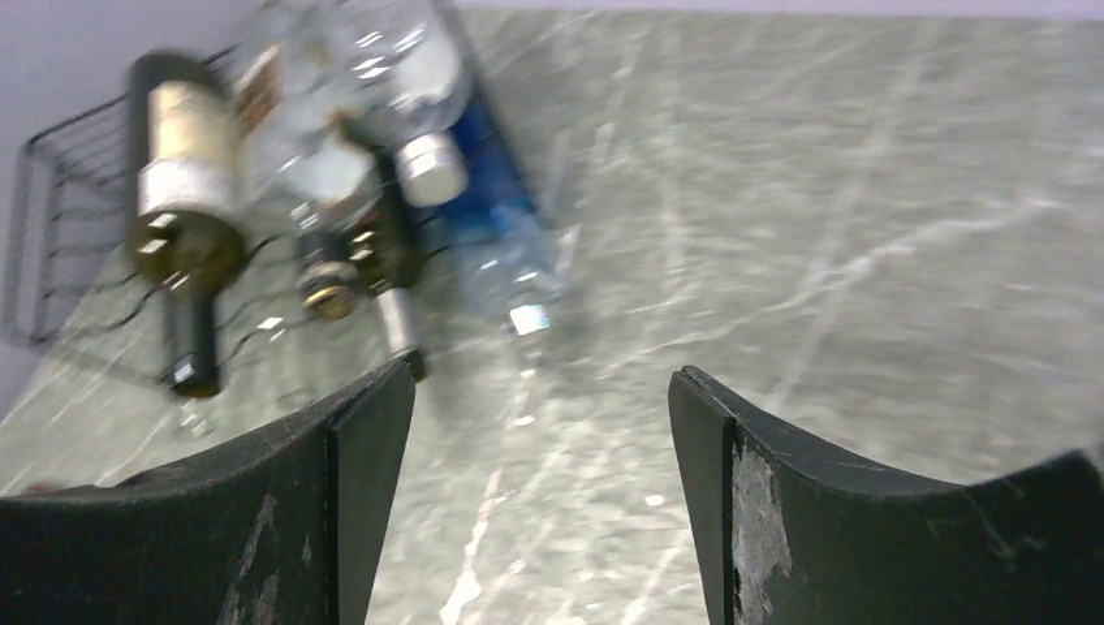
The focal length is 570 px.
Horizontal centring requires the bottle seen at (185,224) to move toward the right.
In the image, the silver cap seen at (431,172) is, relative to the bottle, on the right.
